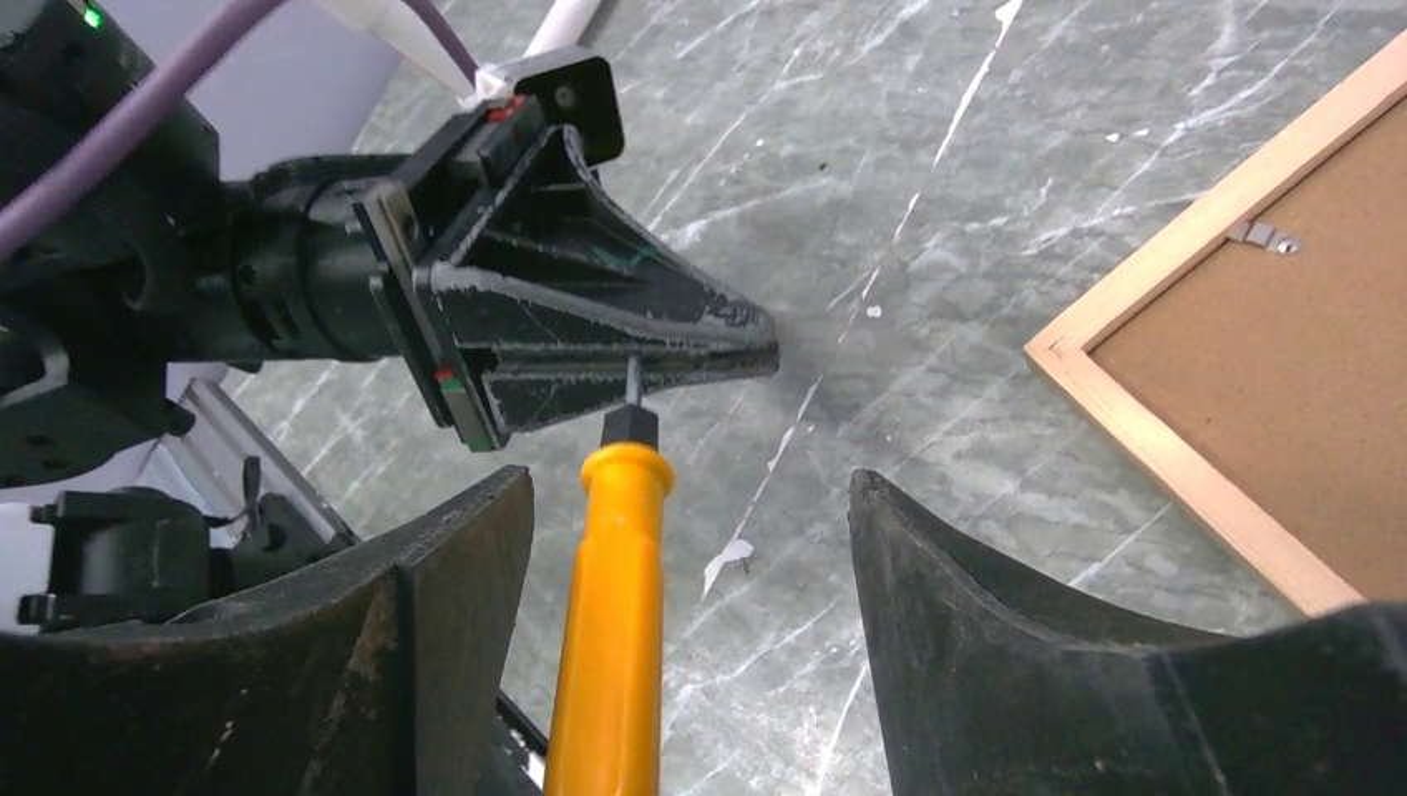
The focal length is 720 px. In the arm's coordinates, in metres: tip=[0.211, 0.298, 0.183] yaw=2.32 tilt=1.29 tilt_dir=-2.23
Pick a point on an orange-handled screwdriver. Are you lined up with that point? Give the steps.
Orange-handled screwdriver: pixel (616, 612)
Going straight down, the gripper lands at: (688, 485)
Offset right in the picture: about 0.005 m (as if seen from straight overhead; perspective puts the point's pixel left of the landing spot)
Offset up in the picture: about -0.028 m
Picture right, in the arm's axes = (cos(yaw), sin(yaw)) = (cos(2.32), sin(2.32)) = (-0.681, 0.732)
Picture up, in the arm's axes = (-sin(yaw), cos(yaw)) = (-0.732, -0.681)
Move = offset right * picture right + offset up * picture up = 0.005 * (-0.681, 0.732) + (-0.028) * (-0.732, -0.681) = (0.017, 0.023) m
Goal = tip + move = (0.211, 0.298) + (0.017, 0.023) = (0.228, 0.321) m
Length of the move = sqrt(0.017^2 + 0.023^2) = 0.029 m
Lined up (within 0.02 m)? 0.029 >= 0.02, so no
